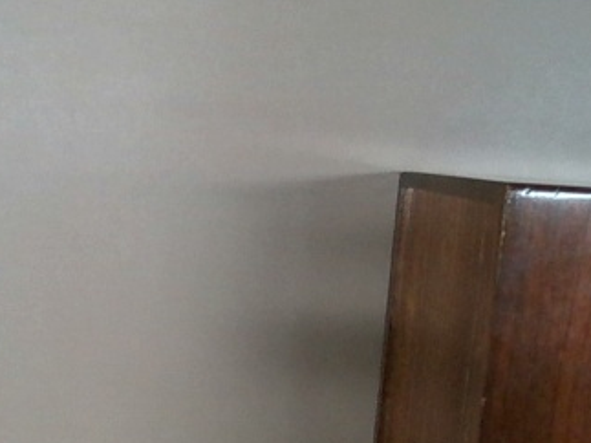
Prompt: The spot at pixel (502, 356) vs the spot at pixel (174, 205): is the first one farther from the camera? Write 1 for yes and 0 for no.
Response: 0

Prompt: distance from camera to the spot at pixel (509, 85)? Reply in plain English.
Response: About 590 millimeters.

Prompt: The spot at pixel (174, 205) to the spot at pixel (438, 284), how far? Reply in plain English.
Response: Somewhere around 217 millimeters.

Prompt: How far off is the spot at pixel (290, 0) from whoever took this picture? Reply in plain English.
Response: 564 millimeters or so.

